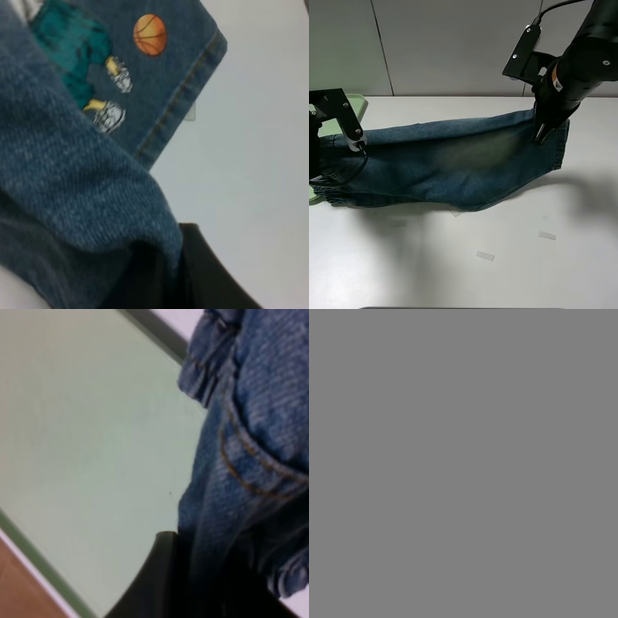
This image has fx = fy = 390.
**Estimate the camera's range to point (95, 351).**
Approximately 25.9 cm.

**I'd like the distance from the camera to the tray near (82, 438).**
It's 29.7 cm away.

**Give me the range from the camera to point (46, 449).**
32.6 cm from the camera.

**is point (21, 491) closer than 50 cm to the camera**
Yep

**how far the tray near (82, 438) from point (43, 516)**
Approximately 10.7 cm.

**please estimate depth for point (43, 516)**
That's 36.5 cm.

